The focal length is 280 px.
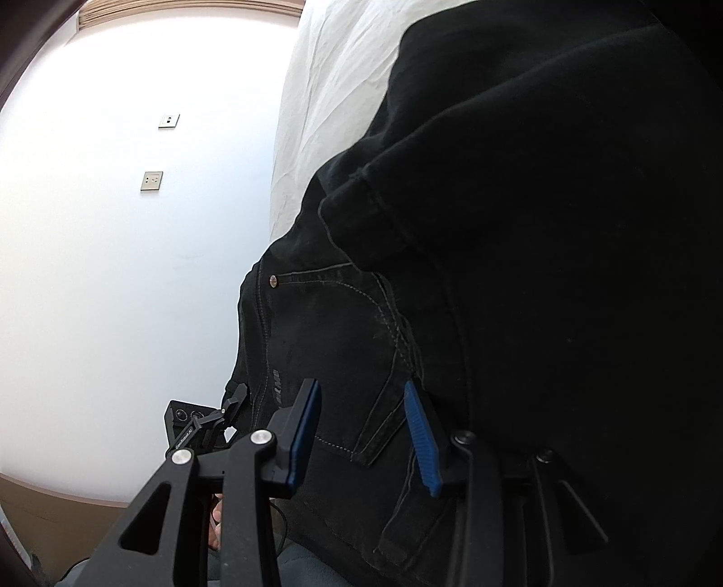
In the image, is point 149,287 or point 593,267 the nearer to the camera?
point 593,267

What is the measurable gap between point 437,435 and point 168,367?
1.106 m

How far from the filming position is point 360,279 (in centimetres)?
15.0

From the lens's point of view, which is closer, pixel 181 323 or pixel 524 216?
pixel 524 216

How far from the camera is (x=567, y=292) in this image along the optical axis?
0.233 feet

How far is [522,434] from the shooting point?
0.087 metres

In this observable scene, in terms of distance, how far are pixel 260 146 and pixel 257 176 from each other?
0.509 ft

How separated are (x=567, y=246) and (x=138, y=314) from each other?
1.177 metres

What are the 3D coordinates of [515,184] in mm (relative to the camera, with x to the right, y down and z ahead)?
(47, -39, 70)

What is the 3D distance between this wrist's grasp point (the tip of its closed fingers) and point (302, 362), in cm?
7.4

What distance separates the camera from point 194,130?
34.01 inches

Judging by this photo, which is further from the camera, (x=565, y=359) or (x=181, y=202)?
(x=181, y=202)

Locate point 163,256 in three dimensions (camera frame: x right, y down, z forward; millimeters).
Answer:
(-756, -215, 852)

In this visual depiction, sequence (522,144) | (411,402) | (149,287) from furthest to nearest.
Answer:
(149,287) > (411,402) > (522,144)

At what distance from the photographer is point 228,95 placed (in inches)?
35.71

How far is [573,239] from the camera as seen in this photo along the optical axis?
0.065 m

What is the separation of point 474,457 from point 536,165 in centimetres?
9.1

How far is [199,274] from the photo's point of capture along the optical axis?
3.005 ft

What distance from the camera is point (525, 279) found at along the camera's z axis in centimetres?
7.9

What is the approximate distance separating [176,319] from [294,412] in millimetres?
1031

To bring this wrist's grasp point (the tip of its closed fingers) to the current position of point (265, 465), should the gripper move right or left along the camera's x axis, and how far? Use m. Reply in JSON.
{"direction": "left", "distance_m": 0.030}

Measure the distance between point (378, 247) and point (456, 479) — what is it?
0.085m

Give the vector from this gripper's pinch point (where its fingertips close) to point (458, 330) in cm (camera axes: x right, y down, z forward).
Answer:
(3.6, -3.0, -2.8)

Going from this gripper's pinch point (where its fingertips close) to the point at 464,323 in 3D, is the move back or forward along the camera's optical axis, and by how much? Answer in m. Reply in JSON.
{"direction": "back", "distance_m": 0.030}

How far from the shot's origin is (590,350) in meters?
0.068

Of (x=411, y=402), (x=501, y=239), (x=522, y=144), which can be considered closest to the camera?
(x=522, y=144)

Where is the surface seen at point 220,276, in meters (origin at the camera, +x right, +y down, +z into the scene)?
(-0.534, -0.137, 0.950)
